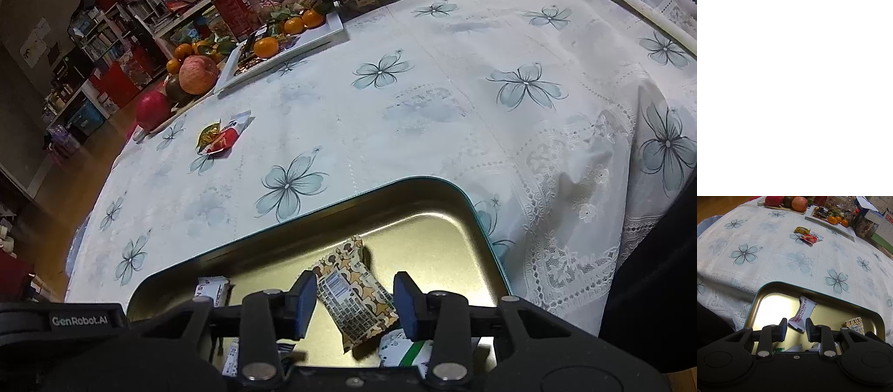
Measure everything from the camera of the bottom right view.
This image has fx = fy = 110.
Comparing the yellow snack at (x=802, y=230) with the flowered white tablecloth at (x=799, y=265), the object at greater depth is the yellow snack.
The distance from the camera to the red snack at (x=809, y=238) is 31.9 centimetres.
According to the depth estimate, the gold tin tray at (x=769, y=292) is 21.4 centimetres from the camera.
